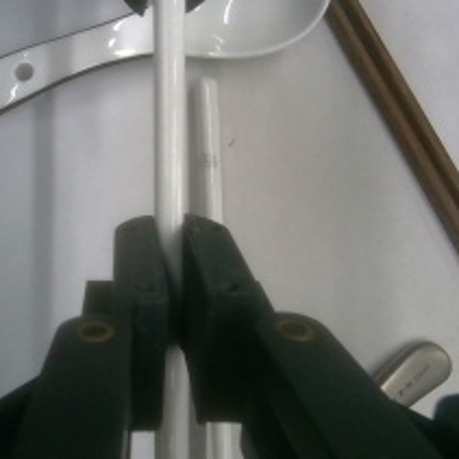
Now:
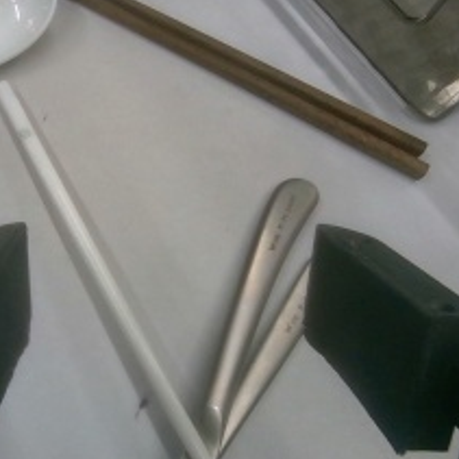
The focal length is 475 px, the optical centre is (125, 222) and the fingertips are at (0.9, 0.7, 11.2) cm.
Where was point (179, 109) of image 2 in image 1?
[366, 207]
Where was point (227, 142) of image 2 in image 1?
[394, 268]
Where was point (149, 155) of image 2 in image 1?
[313, 243]
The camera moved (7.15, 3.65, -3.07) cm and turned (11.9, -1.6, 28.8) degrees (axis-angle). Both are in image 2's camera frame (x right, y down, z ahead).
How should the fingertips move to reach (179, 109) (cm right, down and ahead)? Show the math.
In image 1: (366, 207)
Lens distortion: small
Corrected for the turn = (366, 207) rotated by (-11.9, 1.6, -28.8) degrees = (367, 184)
Disparity in x = 367 − 179 = 188 px
Pixels from centre = 367 − 125 = 242 px
Depth = (focal length × move right − pixels from centre × move ahead) / disparity = (475 × 7.15 − 242 × (-3.07)) / 188 = (3396.25 − (-742.94)) / 188 = 4139.19 / 188 = 22.0 cm
Right of the camera = (x − centre x) × depth / focal length = (179 − 125) × 22.0 / 475 = 2.5 cm
Down from the camera = (y − centre y) × depth / focal length = (109 − 222) × 22.0 / 475 = -5.2 cm
From the fingertips = (right, down, depth) − fingertips = (2.5, -5.2, 22.0) − (0.9, 0.7, 11.2) = (1.6, -5.9, 10.8) cm
Would closing now pinch that exact spot? no
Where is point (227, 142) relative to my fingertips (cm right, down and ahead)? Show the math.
In image 1: (394, 268)
Lens distortion: small
Corrected for the turn = (394, 268) rotated by (-11.9, 1.6, -28.8) degrees = (428, 223)
Disparity in x = 428 − 227 = 201 px
Pixels from centre = 428 − 125 = 303 px
Depth = (focal length × move right − pixels from centre × move ahead) / disparity = (475 × 7.15 − 303 × (-3.07)) / 201 = (3396.25 − (-930.21)) / 201 = 4326.46 / 201 = 21.5 cm
Right of the camera = (x − centre x) × depth / focal length = (227 − 125) × 21.5 / 475 = 4.6 cm
Down from the camera = (y − centre y) × depth / focal length = (142 − 222) × 21.5 / 475 = -3.6 cm
From the fingertips = (right, down, depth) − fingertips = (4.6, -3.6, 21.5) − (0.9, 0.7, 11.2) = (3.7, -4.3, 10.3) cm
Would closing now pinch that exact spot? no
